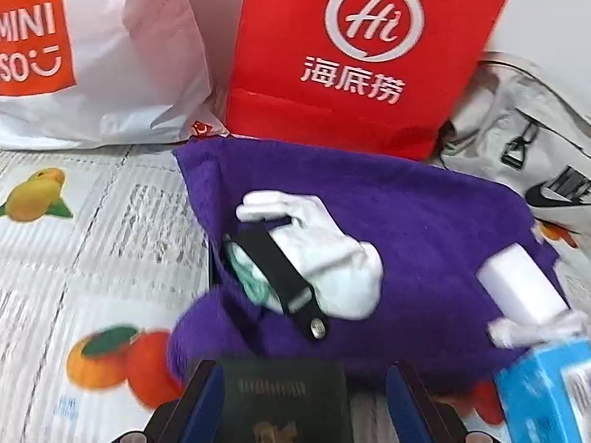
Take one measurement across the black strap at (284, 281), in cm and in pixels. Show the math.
Physical size ≈ 9.0 cm
Endpoints: (245, 229), (325, 336)
Apparent size = √((325 - 245)² + (336 - 229)²) = 134 px
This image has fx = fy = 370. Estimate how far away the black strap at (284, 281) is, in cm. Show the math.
Depth = focal length × physical size / apparent size = 370 × 9.0 / 134 = 24.9 cm
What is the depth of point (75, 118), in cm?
24.6
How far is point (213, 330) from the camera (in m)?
0.19
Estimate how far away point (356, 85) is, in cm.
31.9
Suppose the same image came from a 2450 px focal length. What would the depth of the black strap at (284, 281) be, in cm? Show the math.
Depth = focal length × physical size / apparent size = 2450 × 9.0 / 134 = 164.6 cm
